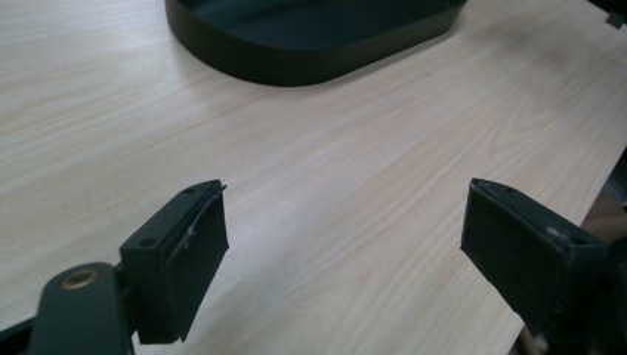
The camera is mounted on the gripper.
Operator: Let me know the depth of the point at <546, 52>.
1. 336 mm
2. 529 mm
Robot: 1
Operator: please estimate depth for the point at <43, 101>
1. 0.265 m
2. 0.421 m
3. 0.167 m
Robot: 3
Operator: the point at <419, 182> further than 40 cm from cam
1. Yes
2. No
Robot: 2
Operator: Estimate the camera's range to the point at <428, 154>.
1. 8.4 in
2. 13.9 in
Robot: 1
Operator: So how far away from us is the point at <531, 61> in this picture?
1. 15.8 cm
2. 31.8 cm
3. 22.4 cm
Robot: 2
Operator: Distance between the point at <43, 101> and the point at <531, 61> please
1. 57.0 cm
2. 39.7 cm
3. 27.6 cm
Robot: 2
